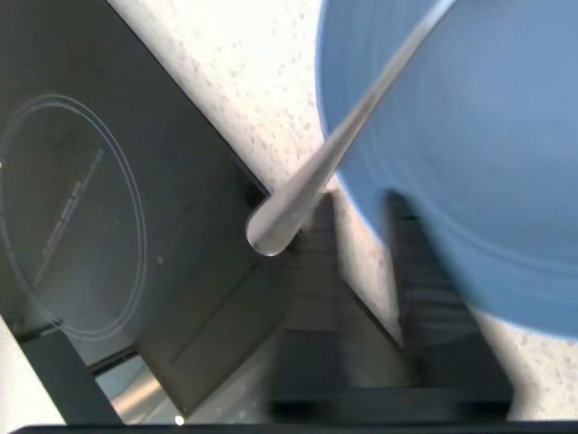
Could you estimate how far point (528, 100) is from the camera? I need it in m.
0.140
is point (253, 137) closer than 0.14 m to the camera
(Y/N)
N
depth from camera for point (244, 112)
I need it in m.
0.224
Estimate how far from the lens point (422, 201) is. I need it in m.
0.164
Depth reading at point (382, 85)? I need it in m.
0.162
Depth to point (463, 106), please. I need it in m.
0.152
